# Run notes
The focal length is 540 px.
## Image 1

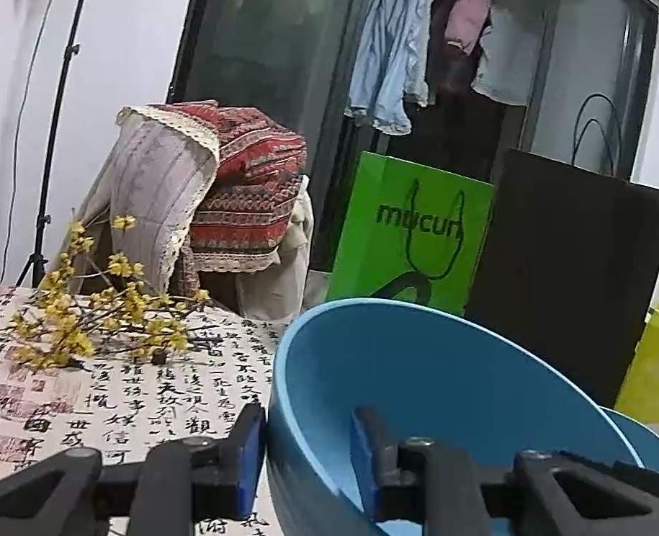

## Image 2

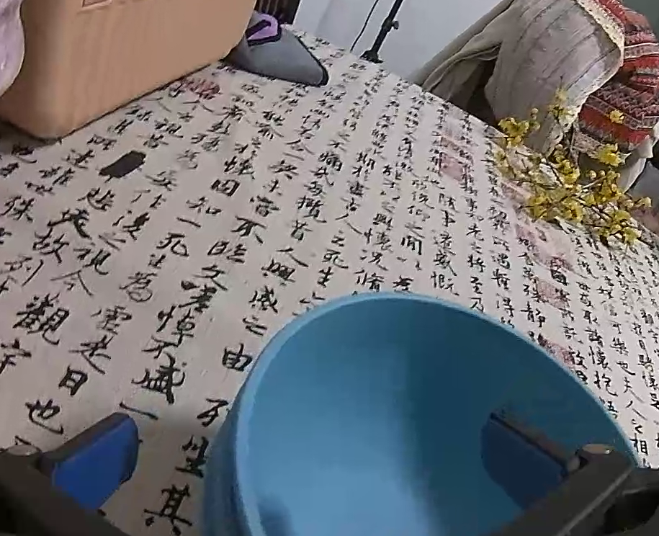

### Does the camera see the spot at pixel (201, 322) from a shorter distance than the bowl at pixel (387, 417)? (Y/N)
N

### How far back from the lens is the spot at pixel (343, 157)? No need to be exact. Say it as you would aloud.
fifty centimetres

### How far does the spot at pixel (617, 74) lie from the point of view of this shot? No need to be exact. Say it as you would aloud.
one hundred ten centimetres

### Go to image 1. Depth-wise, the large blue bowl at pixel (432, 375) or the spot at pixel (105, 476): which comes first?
the spot at pixel (105, 476)

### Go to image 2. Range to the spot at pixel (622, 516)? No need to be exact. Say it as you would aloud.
eight centimetres

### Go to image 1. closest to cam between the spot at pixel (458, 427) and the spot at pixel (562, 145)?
the spot at pixel (458, 427)

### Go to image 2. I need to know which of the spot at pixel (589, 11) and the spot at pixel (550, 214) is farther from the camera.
the spot at pixel (589, 11)

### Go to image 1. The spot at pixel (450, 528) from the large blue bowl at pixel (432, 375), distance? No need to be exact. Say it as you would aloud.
sixteen centimetres

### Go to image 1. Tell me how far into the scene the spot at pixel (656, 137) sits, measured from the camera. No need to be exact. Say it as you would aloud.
two hundred sixty-two centimetres

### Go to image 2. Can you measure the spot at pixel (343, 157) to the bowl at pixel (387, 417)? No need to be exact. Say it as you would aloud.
thirty-four centimetres

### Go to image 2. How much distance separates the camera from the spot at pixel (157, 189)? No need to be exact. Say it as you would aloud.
thirty-six centimetres

